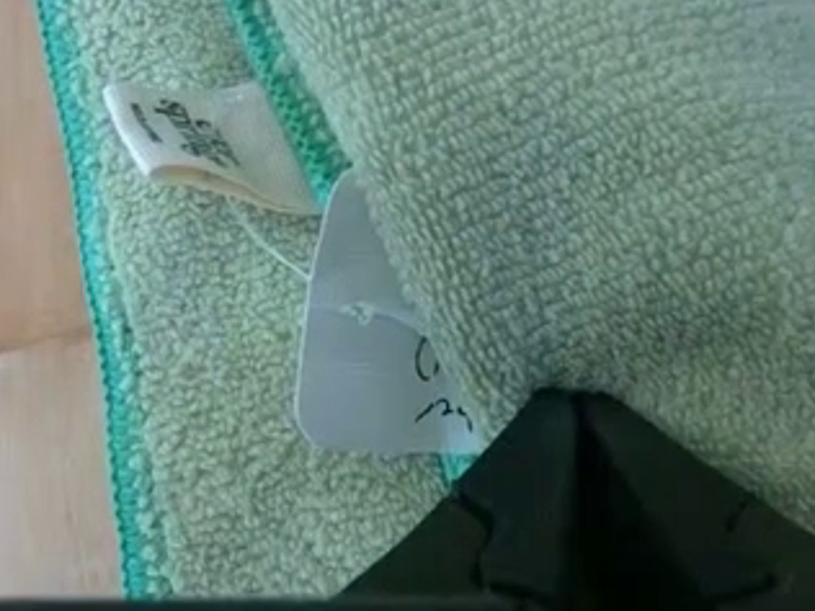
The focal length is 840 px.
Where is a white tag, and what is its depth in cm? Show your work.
Position in the image: (380, 400)
Endpoints: (300, 369), (413, 312)
Size in pixels = sqrt((413 - 300)^2 + (369 - 312)^2) = 127 px
Physical size: about 1.6 cm
Depth = focal length * physical size / size in pixels = 840 * 1.6 / 127 = 10.6 cm
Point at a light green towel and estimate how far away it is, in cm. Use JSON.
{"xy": [558, 45], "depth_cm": 10.3}
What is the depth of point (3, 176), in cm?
11.8
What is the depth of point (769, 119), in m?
0.103
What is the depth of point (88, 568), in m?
0.108
